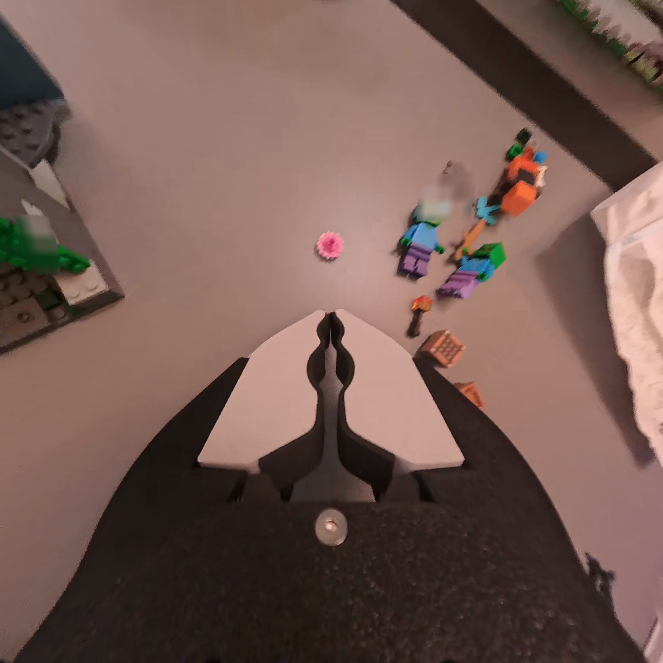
Is pixel (448, 378) less than 8 centimetres out from the lens? No
Which is closest to the camera between the green-edged box @ (627, 46) and the brown crate block @ (443, 348)? The brown crate block
Could you estimate how far pixel (278, 43) is from the camera? Round it. About 17 centimetres
How far from the camera would you say pixel (574, 418) is? Round it. About 18 centimetres
